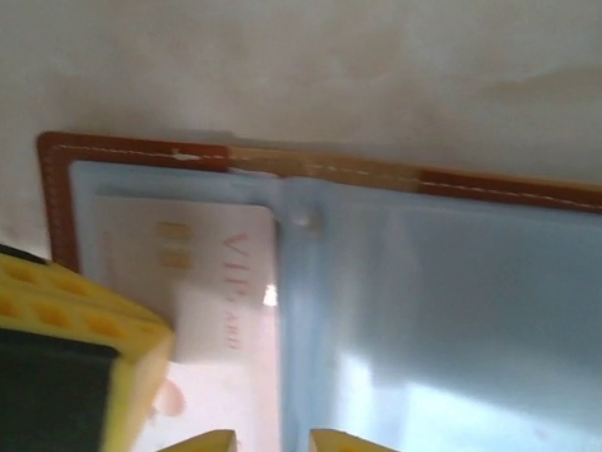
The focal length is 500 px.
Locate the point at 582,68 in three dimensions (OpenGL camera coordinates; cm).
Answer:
(5.1, 2.8, -9.6)

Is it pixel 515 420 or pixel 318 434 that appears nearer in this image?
pixel 318 434

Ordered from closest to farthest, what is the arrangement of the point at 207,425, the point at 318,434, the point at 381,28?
the point at 318,434 → the point at 381,28 → the point at 207,425

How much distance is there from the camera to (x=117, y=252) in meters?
0.13

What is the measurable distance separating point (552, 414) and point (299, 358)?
0.06 metres

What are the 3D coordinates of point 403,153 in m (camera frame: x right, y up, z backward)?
(0.022, 0.015, -0.109)

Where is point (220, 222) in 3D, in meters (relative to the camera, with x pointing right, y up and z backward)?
(-0.019, 0.001, -0.116)

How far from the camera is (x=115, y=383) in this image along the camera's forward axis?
0.304ft

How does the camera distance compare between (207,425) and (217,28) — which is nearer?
(217,28)

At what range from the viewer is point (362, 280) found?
0.369ft

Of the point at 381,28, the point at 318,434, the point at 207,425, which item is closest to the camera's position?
the point at 318,434

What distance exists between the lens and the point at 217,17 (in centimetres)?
11.4

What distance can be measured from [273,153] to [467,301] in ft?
0.17

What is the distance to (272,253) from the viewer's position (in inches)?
4.46

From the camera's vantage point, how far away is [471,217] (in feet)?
0.34

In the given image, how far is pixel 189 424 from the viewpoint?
140 millimetres

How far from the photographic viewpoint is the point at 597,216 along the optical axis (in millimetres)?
97

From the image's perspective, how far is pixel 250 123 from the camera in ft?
0.39

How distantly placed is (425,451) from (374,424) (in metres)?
0.01

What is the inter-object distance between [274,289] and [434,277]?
1.40 inches

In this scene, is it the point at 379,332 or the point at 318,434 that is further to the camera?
the point at 379,332

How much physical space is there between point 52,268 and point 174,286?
3.0 cm
